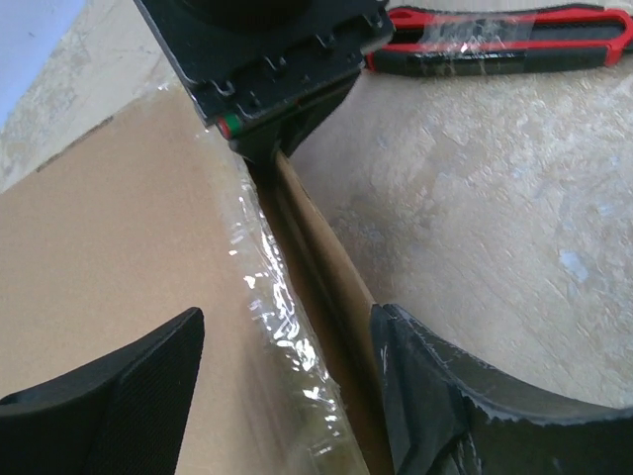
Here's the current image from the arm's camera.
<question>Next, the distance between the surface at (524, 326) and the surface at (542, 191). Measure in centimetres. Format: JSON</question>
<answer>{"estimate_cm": 6.5}</answer>
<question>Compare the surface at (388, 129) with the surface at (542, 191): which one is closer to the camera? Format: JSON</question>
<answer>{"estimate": "surface at (542, 191)"}</answer>
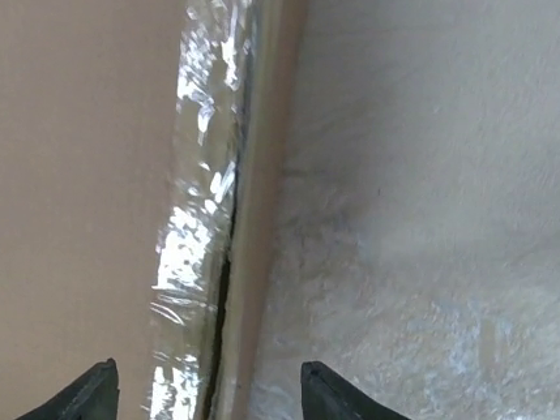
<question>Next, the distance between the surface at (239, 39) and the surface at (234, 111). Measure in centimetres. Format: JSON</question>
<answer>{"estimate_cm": 1.9}</answer>
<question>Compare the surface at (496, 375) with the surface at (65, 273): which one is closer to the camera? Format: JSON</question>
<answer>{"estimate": "surface at (496, 375)"}</answer>
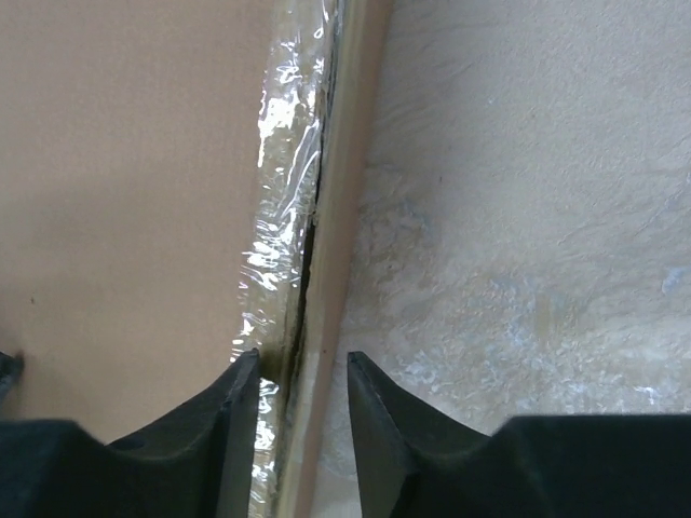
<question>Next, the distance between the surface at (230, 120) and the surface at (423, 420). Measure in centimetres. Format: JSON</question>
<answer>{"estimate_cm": 11.5}</answer>
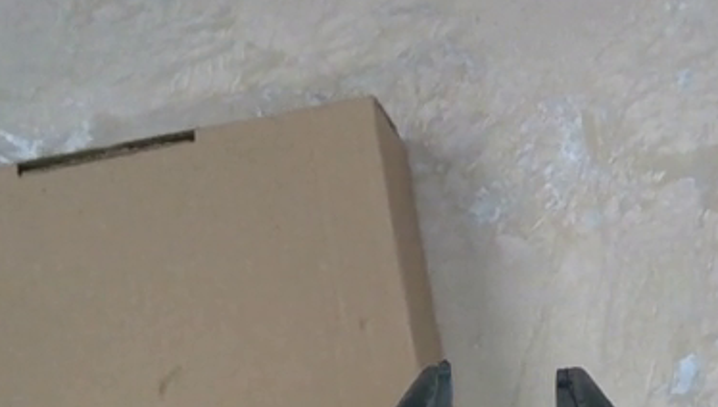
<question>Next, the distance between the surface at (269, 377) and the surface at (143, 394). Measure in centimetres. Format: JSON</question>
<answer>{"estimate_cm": 4.0}</answer>
